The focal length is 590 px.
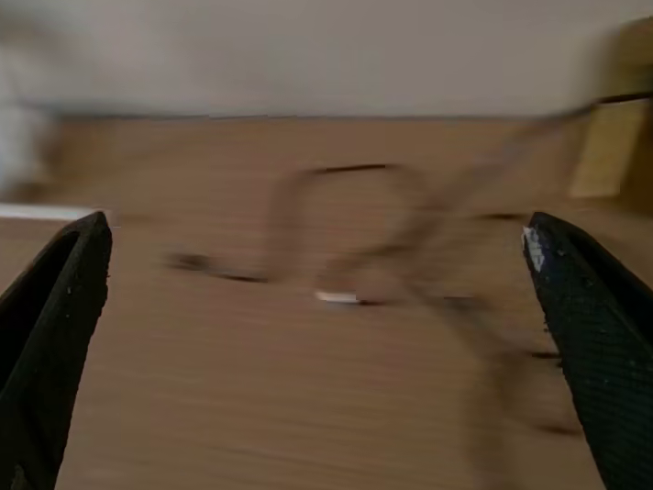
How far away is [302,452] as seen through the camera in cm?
42.8

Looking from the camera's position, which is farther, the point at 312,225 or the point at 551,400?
the point at 312,225

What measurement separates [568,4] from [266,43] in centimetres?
26.4

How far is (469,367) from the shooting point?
43.9cm

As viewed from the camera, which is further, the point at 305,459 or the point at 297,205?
the point at 297,205

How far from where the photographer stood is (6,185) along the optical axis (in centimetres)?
66.0

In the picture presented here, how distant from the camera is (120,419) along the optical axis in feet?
1.564

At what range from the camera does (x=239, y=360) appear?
19.06 inches

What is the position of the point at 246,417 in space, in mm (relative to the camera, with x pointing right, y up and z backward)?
(-62, -133, -453)

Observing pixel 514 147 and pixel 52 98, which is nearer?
pixel 514 147

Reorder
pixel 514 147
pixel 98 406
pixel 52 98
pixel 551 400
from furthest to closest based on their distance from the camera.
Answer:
pixel 52 98 > pixel 514 147 > pixel 98 406 > pixel 551 400

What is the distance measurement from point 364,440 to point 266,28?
37.9 centimetres

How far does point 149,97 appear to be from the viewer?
26.52 inches

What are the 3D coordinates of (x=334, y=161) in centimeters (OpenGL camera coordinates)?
(0.6, 8.1, -58.9)

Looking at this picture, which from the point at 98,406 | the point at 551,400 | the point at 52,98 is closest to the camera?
the point at 551,400

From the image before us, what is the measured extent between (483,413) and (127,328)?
0.311 metres

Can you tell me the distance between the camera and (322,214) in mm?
554

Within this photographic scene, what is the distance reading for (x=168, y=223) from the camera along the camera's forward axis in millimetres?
593

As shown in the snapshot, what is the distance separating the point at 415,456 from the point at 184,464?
0.171m

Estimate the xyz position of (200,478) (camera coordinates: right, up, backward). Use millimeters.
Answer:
(-94, -173, -433)

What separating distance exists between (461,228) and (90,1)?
0.421 metres

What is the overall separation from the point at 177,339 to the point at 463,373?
0.239m

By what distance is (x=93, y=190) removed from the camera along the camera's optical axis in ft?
2.129
